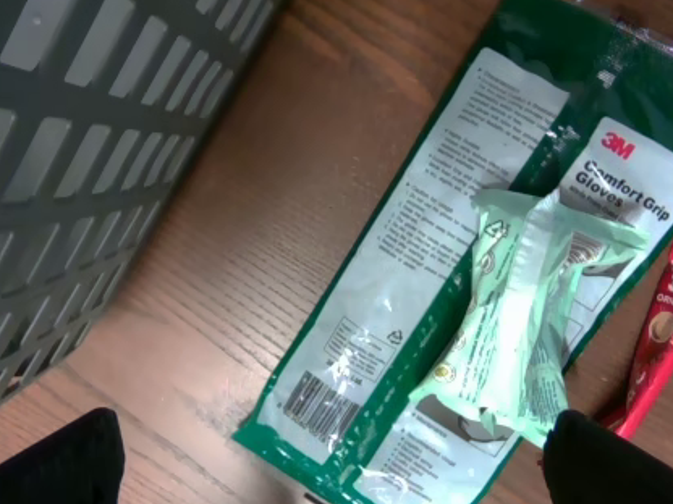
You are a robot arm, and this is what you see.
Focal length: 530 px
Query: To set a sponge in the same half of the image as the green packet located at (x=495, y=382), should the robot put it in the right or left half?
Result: right
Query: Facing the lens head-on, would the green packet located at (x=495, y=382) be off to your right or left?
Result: left
